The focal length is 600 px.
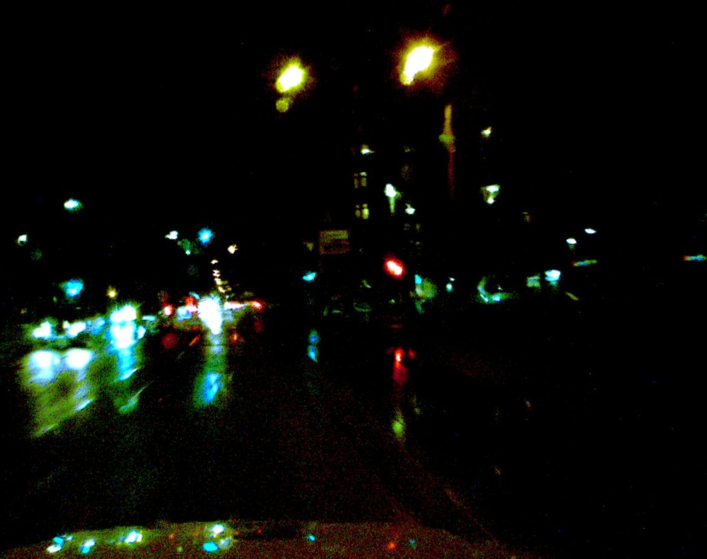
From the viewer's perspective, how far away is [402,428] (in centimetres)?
672

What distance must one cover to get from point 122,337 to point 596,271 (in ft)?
201

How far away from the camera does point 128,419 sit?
7.03 metres

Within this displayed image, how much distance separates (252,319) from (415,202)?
3218 centimetres

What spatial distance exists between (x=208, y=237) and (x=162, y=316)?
11.7 metres

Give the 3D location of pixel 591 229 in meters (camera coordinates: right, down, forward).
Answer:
(23.37, -4.86, 66.02)

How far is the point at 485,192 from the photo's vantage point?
64.7 m

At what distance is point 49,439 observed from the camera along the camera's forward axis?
19.6ft

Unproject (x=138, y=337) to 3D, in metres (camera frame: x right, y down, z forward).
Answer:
(-9.74, 2.59, 26.06)

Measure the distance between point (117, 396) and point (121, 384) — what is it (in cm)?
147

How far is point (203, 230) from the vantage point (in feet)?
122

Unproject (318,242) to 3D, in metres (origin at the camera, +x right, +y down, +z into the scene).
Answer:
(-1.79, -1.77, 29.65)

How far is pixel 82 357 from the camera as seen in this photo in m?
21.7

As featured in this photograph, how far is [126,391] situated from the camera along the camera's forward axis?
9180 millimetres

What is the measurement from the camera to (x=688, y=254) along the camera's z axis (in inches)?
2517

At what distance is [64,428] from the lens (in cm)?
643
